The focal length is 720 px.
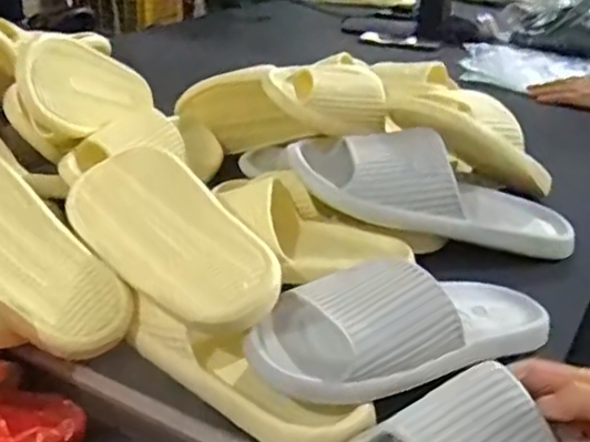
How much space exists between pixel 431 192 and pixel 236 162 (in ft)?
0.973

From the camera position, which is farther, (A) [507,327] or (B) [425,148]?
(B) [425,148]

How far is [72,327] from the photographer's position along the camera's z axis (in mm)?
518

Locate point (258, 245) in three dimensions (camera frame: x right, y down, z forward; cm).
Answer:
(-2.6, 1.7, 51.2)

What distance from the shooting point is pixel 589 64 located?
147.4cm

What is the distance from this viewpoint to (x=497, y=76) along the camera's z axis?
1.347 metres

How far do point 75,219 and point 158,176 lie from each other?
78 millimetres

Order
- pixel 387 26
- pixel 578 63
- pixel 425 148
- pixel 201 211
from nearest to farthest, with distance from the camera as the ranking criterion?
pixel 201 211 < pixel 425 148 < pixel 578 63 < pixel 387 26

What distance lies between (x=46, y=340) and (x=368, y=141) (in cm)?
35.4

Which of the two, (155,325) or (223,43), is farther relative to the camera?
(223,43)

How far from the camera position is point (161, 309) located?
512mm

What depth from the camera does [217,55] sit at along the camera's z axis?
1.789 m

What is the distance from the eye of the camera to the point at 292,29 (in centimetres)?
173.3

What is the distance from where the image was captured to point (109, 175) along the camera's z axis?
633 mm

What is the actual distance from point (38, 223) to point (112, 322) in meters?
0.107

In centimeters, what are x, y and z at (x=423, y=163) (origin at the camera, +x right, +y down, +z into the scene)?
(11.8, -5.3, 67.7)

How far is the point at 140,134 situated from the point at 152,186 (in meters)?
0.145

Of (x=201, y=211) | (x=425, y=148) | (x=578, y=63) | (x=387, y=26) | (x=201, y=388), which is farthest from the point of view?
(x=387, y=26)

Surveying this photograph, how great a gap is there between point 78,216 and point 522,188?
1.625 ft

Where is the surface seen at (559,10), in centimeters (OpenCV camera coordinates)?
(56.6, -45.2, 159.8)

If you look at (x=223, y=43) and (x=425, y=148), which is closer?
(x=425, y=148)

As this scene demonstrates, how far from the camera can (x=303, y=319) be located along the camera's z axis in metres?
0.530

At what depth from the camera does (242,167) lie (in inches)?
34.14
